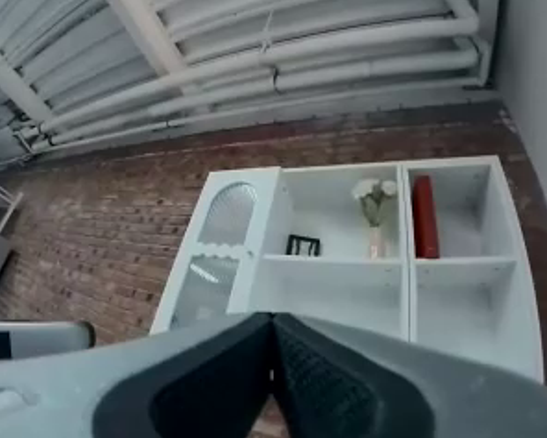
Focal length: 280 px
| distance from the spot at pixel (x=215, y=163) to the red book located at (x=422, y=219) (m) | 1.3 |
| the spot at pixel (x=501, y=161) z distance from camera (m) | 1.0 |
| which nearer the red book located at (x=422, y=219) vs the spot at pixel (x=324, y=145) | red book located at (x=422, y=219) |
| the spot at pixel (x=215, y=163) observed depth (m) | 1.7 |
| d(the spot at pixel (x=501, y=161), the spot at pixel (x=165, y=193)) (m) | 1.8 |
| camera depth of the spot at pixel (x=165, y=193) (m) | 1.7 |
